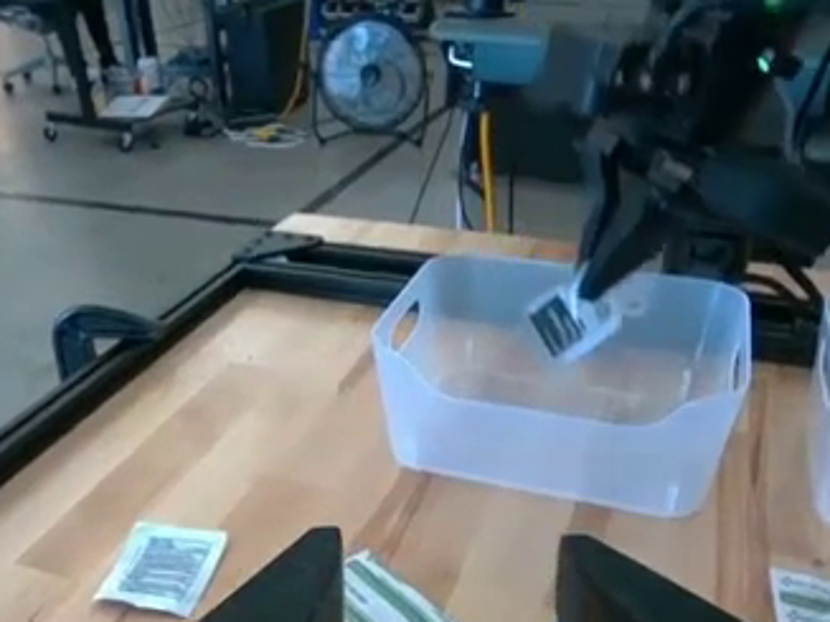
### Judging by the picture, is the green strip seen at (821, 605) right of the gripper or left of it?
right

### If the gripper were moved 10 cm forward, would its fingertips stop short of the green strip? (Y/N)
Y

